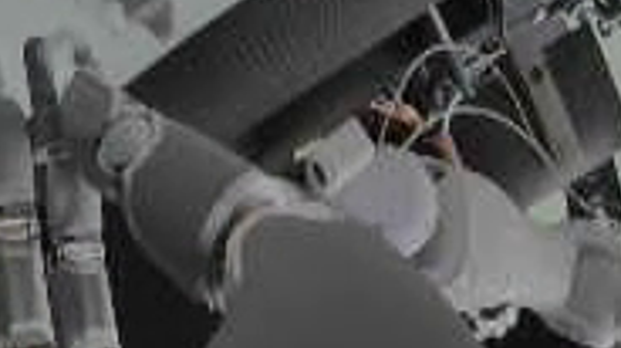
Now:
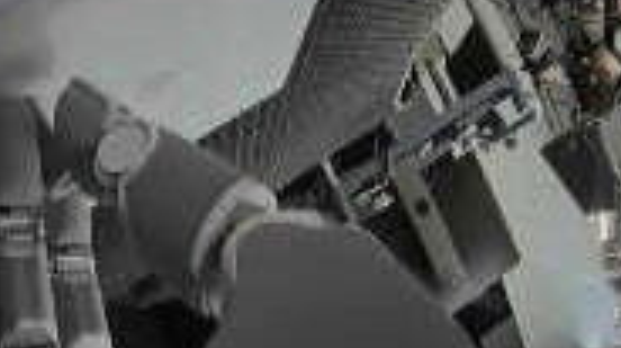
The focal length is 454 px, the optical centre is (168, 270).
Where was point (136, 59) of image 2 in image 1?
out of view
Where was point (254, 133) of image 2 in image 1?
out of view
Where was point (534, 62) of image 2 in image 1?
out of view
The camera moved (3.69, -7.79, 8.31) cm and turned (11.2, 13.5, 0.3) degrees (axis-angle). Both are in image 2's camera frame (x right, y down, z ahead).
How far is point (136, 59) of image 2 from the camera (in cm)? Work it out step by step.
In image 1: out of view, so can't triangulate
Depth ~ 14.4 cm
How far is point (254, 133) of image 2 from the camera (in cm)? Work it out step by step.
In image 1: out of view, so can't triangulate
Depth ~ 32.4 cm
